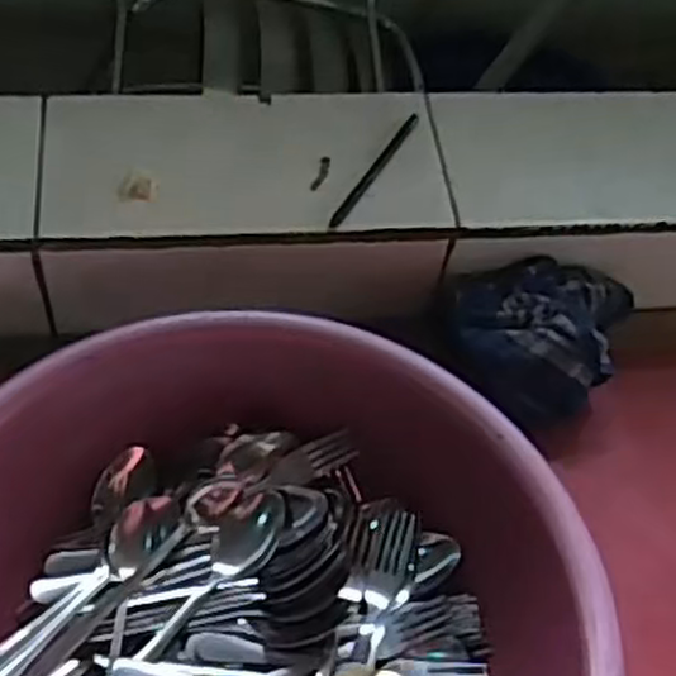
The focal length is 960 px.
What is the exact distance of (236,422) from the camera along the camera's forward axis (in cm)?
64.6

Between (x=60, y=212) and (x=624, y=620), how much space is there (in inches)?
18.91

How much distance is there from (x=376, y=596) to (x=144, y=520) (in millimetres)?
156

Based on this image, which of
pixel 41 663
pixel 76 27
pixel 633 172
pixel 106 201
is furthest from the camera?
pixel 76 27

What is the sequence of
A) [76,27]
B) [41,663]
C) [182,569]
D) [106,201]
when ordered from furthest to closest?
1. [76,27]
2. [106,201]
3. [182,569]
4. [41,663]

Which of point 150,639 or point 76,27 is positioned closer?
point 150,639

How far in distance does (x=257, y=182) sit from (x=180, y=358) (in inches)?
6.37

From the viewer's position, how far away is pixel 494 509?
58.6 centimetres

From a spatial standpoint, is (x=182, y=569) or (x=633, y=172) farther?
(x=633, y=172)

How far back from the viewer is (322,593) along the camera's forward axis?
1.950 ft

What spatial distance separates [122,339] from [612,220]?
14.83 inches

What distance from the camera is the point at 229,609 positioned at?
0.600m

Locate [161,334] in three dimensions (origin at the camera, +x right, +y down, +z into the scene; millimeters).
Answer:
(-113, -2, 612)

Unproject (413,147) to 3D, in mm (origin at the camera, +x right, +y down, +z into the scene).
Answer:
(58, -148, 748)

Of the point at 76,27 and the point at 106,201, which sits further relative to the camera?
the point at 76,27

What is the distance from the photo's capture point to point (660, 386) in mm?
762

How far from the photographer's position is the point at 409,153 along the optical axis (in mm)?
745

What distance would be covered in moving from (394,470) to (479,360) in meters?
0.120

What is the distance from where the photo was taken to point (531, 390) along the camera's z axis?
73.9cm

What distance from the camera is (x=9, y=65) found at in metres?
1.616

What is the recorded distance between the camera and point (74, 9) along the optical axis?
1.587 meters

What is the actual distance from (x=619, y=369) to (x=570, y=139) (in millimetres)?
191

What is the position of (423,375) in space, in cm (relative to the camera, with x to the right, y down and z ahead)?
(5.3, 2.3, 60.0)
